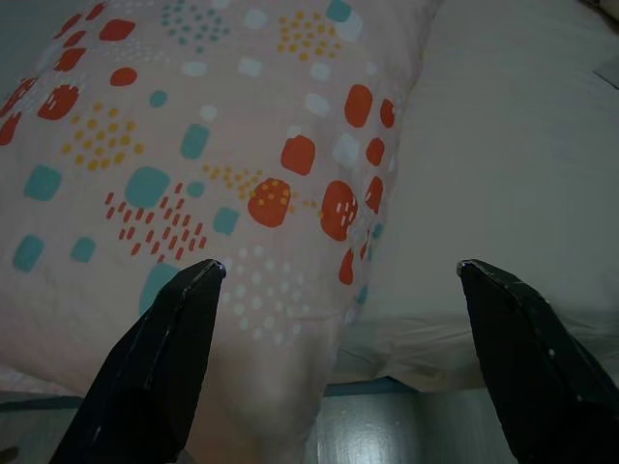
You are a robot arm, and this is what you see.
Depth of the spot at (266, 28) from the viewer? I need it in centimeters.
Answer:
35.1 cm.
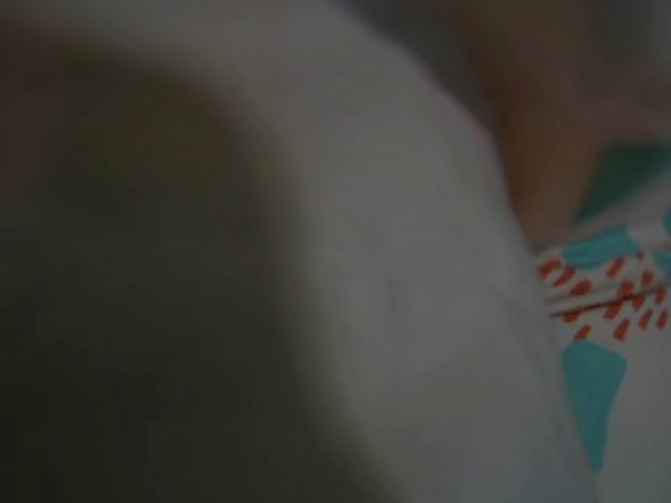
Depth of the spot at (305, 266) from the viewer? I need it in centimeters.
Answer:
7.2 cm.
